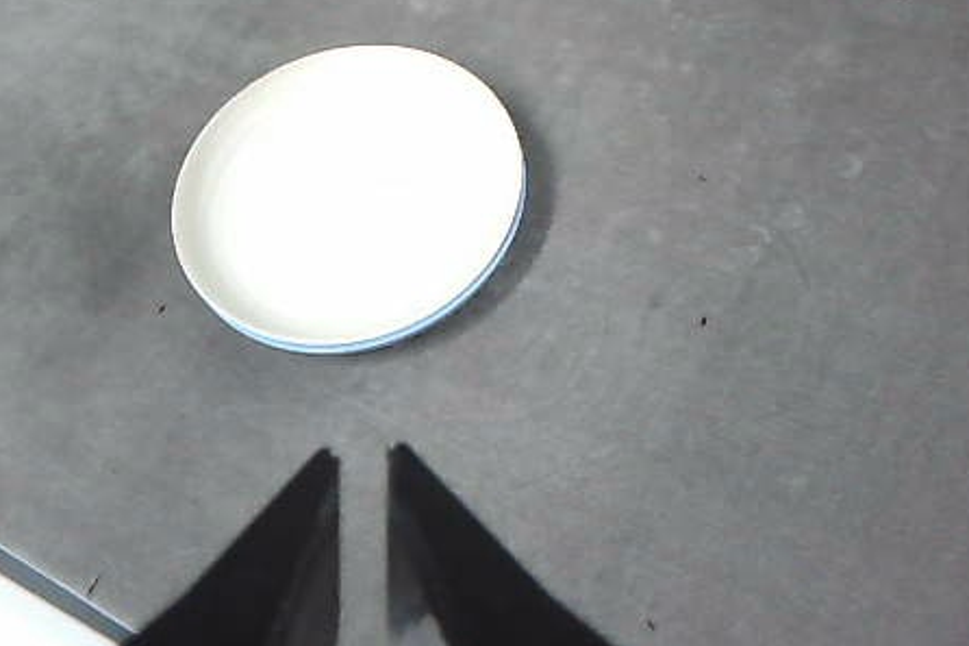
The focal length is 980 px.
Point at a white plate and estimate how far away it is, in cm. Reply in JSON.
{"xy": [348, 199], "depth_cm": 56.8}
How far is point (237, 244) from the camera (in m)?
0.568
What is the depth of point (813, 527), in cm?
42.1
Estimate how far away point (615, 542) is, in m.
0.438
